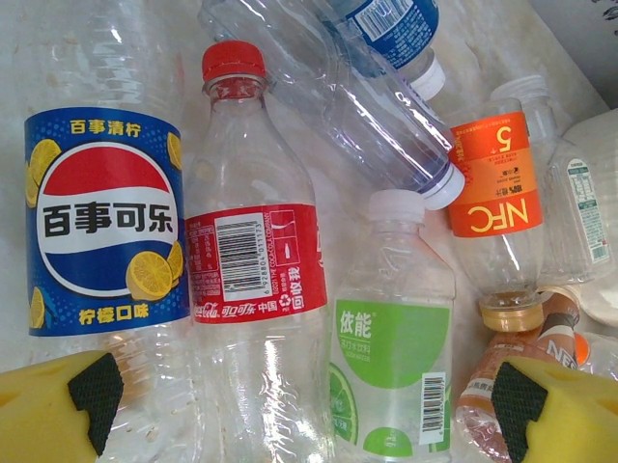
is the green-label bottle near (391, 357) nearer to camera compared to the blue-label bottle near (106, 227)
No
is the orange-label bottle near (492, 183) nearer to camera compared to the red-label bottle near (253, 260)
No
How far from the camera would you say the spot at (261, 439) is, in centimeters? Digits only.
16.1
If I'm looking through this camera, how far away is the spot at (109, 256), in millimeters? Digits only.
128
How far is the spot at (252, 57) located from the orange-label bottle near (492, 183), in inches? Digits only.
6.6
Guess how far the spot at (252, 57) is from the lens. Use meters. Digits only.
0.179
